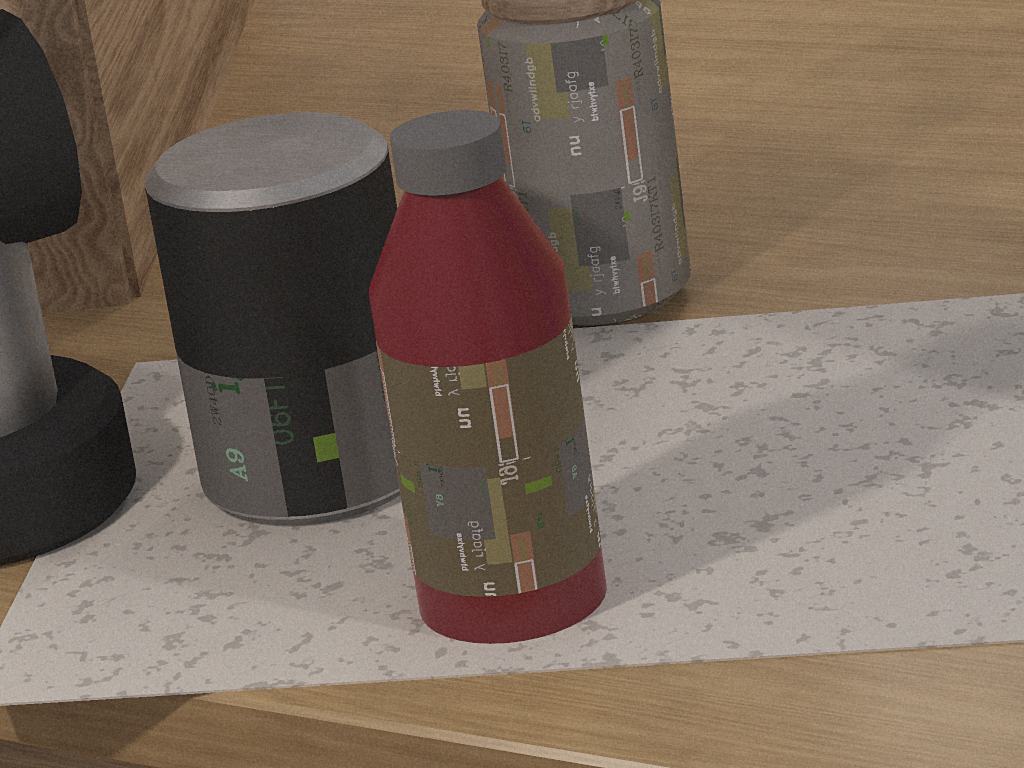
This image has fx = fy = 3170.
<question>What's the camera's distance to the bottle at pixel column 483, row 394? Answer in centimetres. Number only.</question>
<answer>85.2</answer>
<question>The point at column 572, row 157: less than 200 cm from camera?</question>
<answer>Yes.</answer>
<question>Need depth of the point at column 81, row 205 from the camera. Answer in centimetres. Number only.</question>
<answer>114.2</answer>
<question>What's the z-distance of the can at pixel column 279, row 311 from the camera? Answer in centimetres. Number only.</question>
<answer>93.5</answer>
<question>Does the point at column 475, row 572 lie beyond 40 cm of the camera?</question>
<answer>Yes.</answer>
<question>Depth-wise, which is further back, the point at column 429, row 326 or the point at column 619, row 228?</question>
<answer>point at column 619, row 228</answer>
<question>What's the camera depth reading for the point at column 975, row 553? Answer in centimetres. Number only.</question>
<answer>89.5</answer>
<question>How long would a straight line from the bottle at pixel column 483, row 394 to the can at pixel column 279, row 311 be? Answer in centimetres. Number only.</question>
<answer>10.6</answer>
